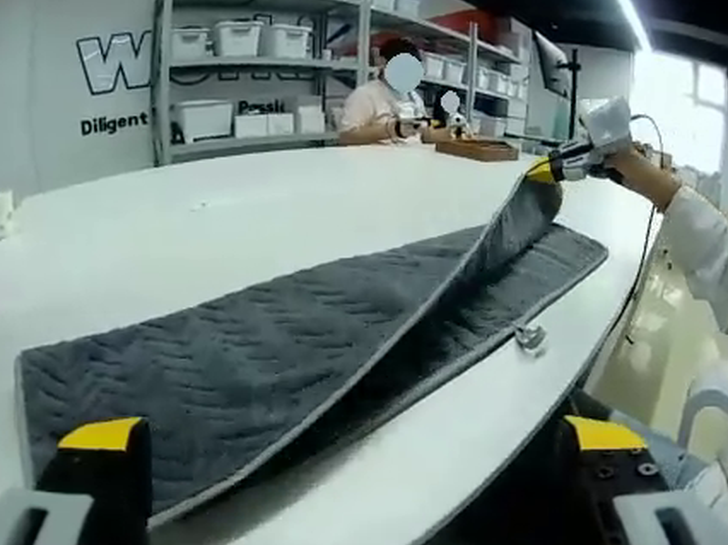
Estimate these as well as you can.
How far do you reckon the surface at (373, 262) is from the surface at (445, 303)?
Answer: 9.8 centimetres
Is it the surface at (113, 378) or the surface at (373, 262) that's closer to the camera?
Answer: The surface at (113, 378)
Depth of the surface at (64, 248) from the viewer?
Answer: 40.4 centimetres
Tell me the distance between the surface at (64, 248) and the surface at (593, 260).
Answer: 77.9 centimetres
